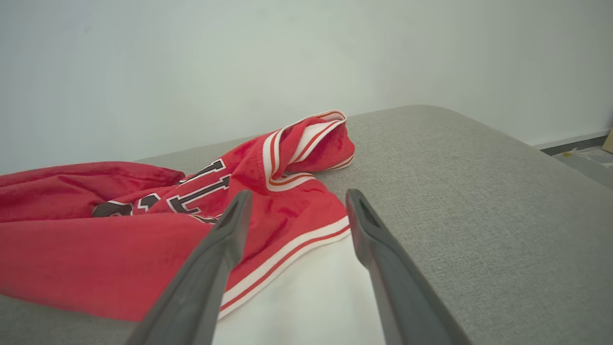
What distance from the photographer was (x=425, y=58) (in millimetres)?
558

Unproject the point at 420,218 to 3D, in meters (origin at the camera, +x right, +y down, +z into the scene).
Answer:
(0.103, 0.026, 0.213)

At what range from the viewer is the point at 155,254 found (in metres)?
0.17

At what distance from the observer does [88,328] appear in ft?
0.57

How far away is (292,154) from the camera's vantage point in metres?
0.23

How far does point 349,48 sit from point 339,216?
0.47m

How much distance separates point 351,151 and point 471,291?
6.66 inches

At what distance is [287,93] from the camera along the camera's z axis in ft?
1.85

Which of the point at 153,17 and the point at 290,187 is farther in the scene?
the point at 153,17

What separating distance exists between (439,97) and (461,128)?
1.024 ft

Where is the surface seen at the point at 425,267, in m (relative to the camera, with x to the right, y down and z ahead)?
(0.090, 0.059, 0.177)

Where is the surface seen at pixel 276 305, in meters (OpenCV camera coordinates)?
(-0.023, 0.082, 0.165)

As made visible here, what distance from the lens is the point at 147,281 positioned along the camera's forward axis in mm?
169

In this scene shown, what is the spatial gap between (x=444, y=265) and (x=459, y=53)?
0.61 m

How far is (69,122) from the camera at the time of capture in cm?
53.8

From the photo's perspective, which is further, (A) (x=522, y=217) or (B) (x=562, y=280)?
(A) (x=522, y=217)

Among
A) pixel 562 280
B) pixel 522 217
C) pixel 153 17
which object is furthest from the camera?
pixel 153 17

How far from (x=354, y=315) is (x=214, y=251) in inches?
4.59

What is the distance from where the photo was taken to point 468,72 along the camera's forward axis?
584 mm

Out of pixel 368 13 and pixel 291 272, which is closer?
pixel 291 272

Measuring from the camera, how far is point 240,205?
100 mm

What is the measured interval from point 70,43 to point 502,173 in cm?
80.0

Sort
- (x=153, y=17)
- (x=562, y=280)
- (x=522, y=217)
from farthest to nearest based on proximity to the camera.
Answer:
(x=153, y=17)
(x=522, y=217)
(x=562, y=280)
